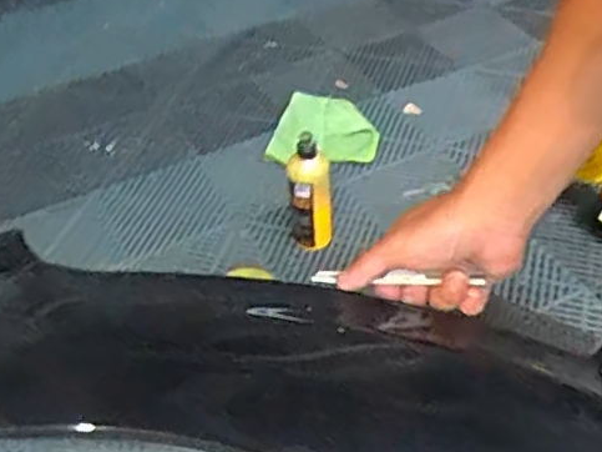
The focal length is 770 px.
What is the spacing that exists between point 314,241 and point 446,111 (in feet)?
1.535

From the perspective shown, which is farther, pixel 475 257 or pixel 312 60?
pixel 312 60

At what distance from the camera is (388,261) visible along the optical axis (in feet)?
1.806

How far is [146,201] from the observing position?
1329mm

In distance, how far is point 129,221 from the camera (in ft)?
4.200

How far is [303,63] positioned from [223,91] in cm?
18.9

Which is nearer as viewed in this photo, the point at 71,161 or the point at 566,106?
the point at 566,106

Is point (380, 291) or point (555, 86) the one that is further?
point (380, 291)

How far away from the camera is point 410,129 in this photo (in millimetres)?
1431

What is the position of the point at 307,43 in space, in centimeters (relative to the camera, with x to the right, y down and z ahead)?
(1.3, -39.2, 164.5)

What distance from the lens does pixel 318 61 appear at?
5.185ft

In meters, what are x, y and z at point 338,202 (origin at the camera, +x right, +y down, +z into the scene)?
(0.062, -0.038, 1.271)

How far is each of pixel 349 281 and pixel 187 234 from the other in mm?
764

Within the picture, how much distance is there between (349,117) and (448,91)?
10.57 inches

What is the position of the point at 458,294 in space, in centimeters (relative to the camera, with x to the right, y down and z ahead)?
(11.3, 4.9, 55.5)

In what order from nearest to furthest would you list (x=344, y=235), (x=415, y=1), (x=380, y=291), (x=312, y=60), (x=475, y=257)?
(x=475, y=257)
(x=380, y=291)
(x=344, y=235)
(x=312, y=60)
(x=415, y=1)

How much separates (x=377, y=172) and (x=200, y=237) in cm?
32.2

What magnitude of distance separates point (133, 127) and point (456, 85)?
66.3 centimetres

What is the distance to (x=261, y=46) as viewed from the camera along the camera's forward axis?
1.630m

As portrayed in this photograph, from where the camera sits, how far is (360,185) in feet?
4.277

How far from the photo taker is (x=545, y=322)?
1109 mm

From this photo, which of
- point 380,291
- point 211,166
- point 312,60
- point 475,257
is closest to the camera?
point 475,257

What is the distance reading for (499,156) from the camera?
0.513 metres
